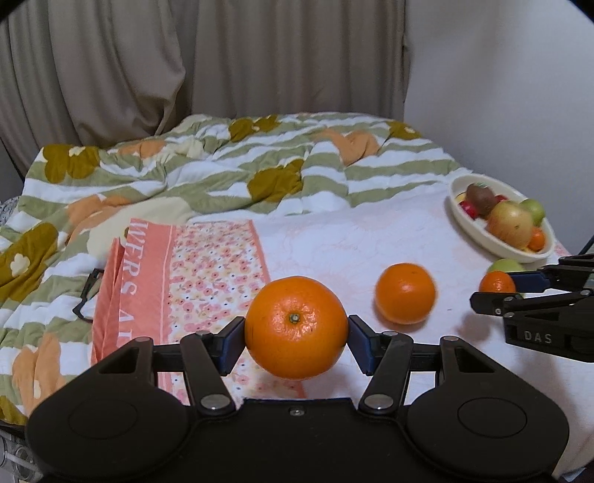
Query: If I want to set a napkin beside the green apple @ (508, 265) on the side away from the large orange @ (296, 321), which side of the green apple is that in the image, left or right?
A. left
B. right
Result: B
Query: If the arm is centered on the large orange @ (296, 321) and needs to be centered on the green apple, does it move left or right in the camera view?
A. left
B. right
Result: B
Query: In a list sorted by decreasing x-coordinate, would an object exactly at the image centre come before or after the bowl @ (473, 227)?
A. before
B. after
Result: B
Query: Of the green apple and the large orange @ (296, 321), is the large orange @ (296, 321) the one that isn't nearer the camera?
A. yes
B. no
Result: B
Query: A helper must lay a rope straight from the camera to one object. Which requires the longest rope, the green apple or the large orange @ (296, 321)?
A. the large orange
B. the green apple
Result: B
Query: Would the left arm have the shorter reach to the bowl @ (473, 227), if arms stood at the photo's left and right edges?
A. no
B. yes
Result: A
